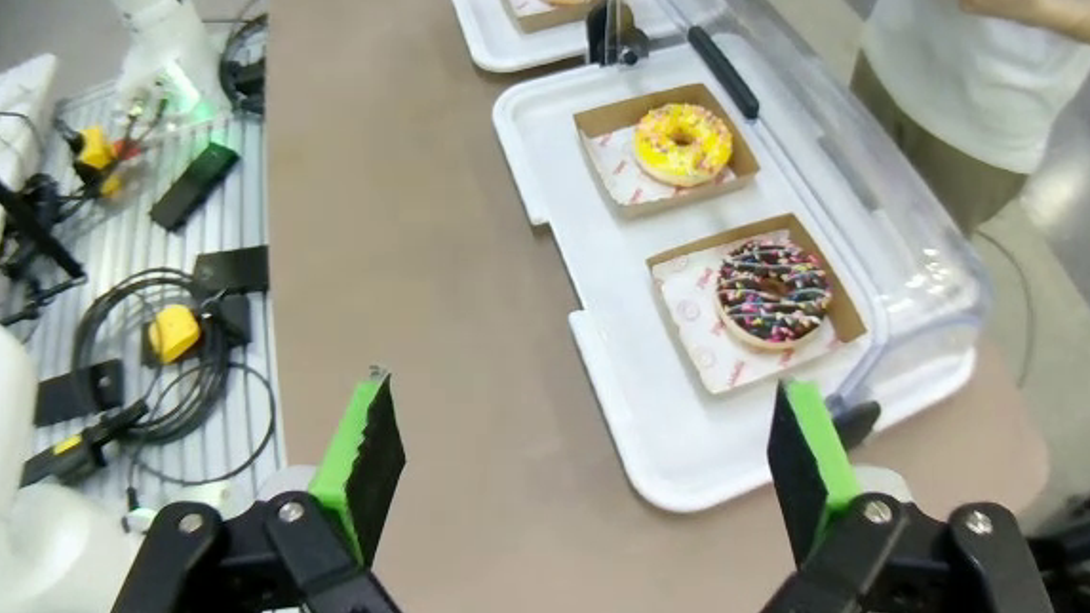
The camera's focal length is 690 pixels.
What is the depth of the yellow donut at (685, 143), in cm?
65.4
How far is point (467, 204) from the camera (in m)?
0.66
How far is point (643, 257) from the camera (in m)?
0.59
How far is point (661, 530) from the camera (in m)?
0.46
